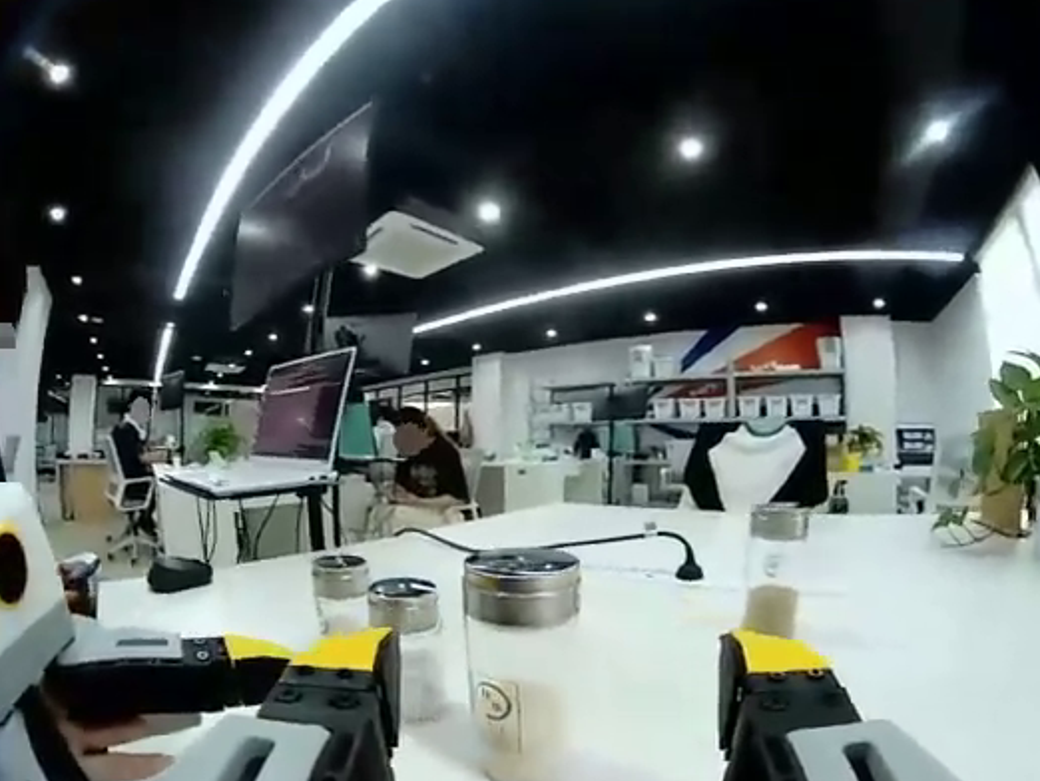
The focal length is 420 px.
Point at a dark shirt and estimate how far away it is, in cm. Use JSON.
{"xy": [433, 473], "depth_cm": 232.2}
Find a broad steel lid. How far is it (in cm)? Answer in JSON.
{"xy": [517, 586], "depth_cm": 16.6}
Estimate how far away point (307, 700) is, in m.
0.057
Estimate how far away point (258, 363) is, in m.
4.585
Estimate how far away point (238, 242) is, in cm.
80.7
